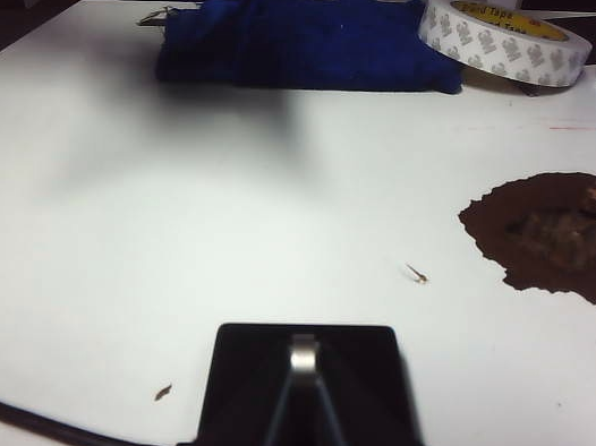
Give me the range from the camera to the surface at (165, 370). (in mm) About 153 mm.
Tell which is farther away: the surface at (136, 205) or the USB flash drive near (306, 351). The surface at (136, 205) is more distant.
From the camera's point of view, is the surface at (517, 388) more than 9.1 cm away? yes
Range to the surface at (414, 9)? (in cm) It's about 41.6 cm away.
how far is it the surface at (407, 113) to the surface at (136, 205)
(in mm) That's roughly 167 mm.
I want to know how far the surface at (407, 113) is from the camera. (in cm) I'd estimate 30.3 cm.
